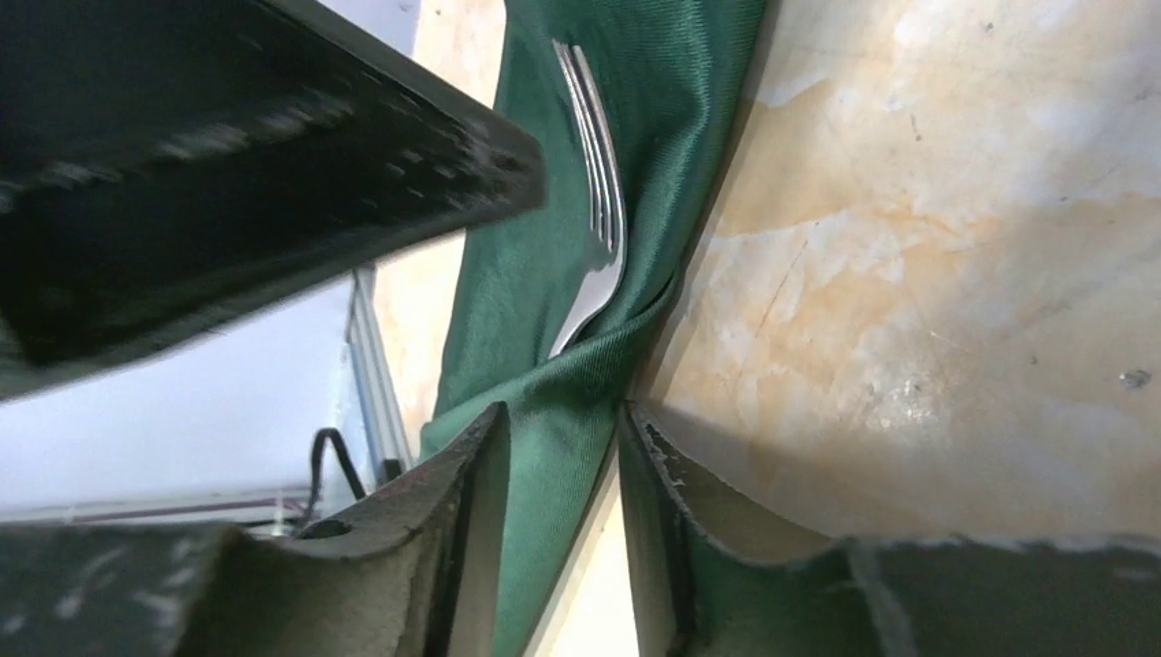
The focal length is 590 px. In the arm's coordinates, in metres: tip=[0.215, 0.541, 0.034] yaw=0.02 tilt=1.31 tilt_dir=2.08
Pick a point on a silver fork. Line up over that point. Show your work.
Silver fork: pixel (607, 201)
Where the gripper would land: (567, 414)
Gap right in the image ≈ 0.019 m
Gap up in the image ≈ 0.050 m
Image right, in the arm's axes = (cos(yaw), sin(yaw)) = (cos(0.02), sin(0.02)) = (1.000, 0.020)
Image up, in the arm's axes = (-sin(yaw), cos(yaw)) = (-0.020, 1.000)
Move = gap right * image right + gap up * image up = 0.019 * (1.000, 0.020) + 0.050 * (-0.020, 1.000) = (0.018, 0.050) m
Goal = tip + move = (0.215, 0.541) + (0.018, 0.050) = (0.233, 0.591) m
Length of the move = sqrt(0.018^2 + 0.050^2) = 0.053 m
Lined up before moving (within 0.02 m)? 0.053 >= 0.02, so no
